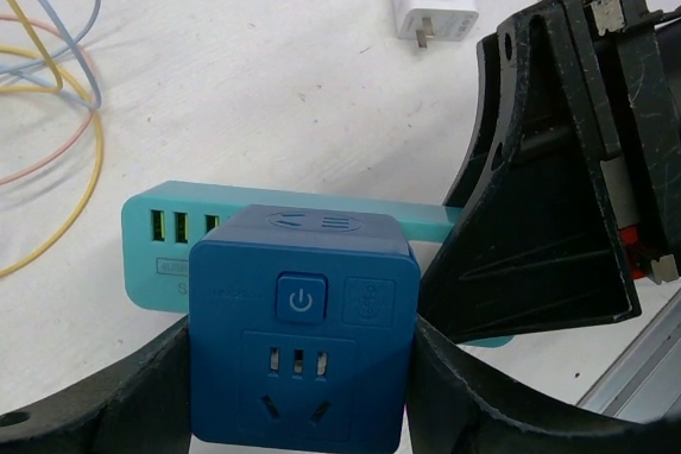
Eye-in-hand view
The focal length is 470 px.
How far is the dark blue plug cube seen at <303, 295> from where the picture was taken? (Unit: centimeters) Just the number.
11.7
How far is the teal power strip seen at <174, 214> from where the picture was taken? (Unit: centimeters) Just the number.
17.9
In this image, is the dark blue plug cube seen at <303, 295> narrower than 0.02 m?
no
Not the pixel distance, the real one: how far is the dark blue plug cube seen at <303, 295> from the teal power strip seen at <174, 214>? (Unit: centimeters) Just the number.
8.6
